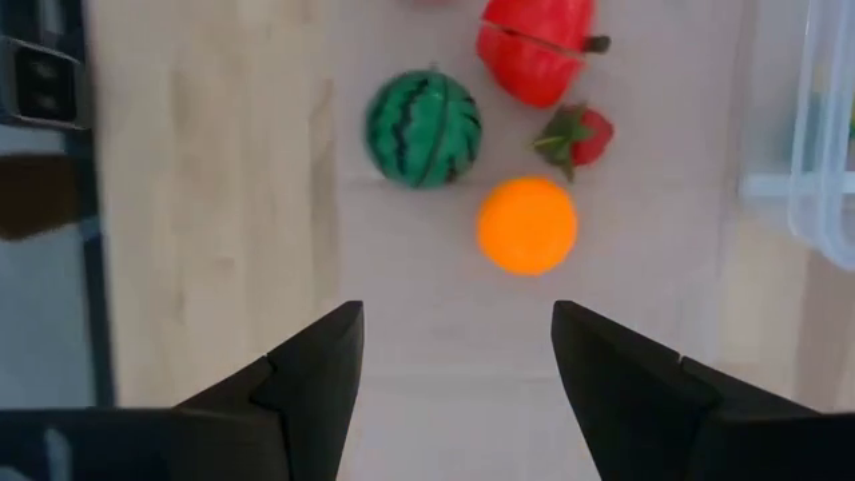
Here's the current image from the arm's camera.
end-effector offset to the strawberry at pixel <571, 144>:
6.6 centimeters right, 2.5 centimeters up, 13.5 centimeters forward
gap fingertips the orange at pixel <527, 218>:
12.4 centimeters
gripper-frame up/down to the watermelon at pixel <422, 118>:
3.9 centimeters up
